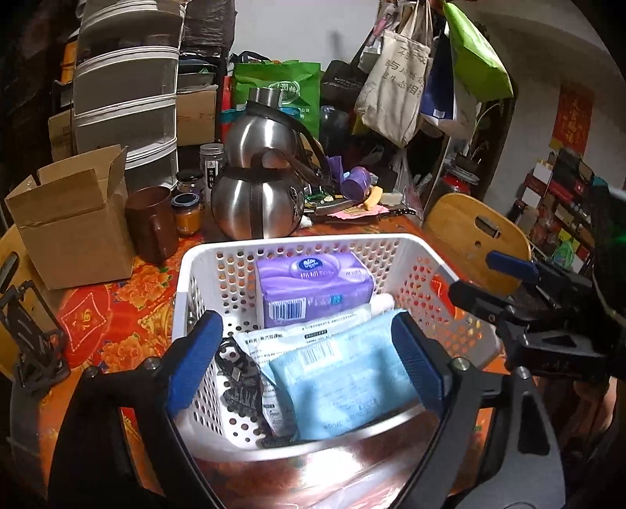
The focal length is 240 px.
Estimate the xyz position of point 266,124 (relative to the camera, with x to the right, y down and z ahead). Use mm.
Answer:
(-58, -179, 316)

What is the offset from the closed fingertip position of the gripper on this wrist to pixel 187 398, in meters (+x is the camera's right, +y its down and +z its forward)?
(-0.044, 0.022, -0.062)

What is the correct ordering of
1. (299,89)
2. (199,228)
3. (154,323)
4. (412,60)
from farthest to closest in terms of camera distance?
(299,89), (412,60), (199,228), (154,323)

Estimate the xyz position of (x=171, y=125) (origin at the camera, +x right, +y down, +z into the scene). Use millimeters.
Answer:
(-282, -254, 400)

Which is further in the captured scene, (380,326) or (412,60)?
(412,60)

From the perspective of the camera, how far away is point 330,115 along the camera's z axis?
99.7 cm

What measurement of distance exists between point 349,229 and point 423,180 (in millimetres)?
524

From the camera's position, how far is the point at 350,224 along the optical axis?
1.859 ft

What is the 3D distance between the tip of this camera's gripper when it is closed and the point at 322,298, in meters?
0.104

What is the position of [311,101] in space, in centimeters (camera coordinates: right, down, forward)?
(2.0, -62.1, 89.6)

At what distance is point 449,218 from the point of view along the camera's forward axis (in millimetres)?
705

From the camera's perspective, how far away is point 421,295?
30.6 cm

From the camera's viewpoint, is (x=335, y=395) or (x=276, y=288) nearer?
(x=335, y=395)

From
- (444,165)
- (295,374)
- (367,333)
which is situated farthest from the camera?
(444,165)

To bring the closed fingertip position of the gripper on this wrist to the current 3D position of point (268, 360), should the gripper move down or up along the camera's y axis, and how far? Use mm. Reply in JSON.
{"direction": "down", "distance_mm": 66}

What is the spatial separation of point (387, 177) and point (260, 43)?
0.982m

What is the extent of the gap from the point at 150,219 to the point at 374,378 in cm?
37.1

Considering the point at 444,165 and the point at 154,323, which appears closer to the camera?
the point at 154,323

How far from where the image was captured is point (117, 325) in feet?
0.832

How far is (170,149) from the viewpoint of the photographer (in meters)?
0.415

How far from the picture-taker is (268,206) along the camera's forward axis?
0.355m

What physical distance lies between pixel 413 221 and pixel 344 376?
56.3 cm

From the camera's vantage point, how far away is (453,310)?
0.811 ft

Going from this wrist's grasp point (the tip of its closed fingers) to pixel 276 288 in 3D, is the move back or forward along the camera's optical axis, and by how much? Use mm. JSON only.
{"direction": "forward", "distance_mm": 94}

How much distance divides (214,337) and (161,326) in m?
0.242

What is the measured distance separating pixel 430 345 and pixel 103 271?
43.5 centimetres

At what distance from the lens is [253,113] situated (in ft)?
1.029
